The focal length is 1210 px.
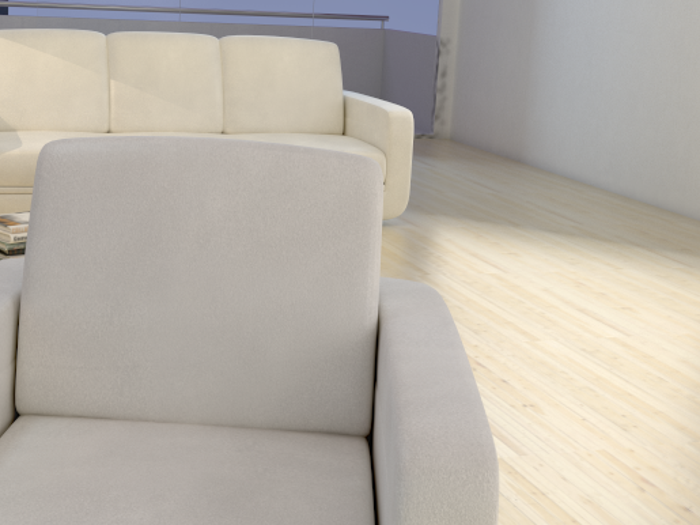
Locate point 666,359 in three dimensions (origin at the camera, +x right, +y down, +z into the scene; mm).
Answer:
(1019, 311, 3985)

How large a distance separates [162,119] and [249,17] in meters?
2.91

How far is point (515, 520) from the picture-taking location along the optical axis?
2.73m

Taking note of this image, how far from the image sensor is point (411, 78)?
29.9 ft

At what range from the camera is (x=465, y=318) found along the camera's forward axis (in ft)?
14.1

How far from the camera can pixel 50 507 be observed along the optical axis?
1727mm

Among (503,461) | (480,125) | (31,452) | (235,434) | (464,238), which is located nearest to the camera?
(31,452)

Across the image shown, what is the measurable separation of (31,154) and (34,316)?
3242 millimetres

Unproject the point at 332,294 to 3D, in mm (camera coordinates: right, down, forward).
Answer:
(-31, 55, 2089)

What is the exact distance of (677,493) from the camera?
294 centimetres

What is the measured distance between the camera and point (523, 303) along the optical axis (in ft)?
15.0

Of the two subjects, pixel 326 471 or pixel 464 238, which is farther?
pixel 464 238

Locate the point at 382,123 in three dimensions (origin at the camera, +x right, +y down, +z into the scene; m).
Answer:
(0.16, -0.67, 5.78)

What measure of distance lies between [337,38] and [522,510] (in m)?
6.47

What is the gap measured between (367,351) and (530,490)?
0.96m

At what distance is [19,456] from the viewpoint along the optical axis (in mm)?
1902

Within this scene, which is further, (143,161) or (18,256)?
(18,256)

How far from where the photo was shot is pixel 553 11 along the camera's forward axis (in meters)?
7.79

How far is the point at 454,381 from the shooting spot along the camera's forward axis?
5.92 feet

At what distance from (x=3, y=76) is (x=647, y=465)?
3731 millimetres

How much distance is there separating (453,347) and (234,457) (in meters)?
0.39

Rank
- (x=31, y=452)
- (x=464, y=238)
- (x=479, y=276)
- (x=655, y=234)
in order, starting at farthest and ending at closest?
(x=655, y=234)
(x=464, y=238)
(x=479, y=276)
(x=31, y=452)
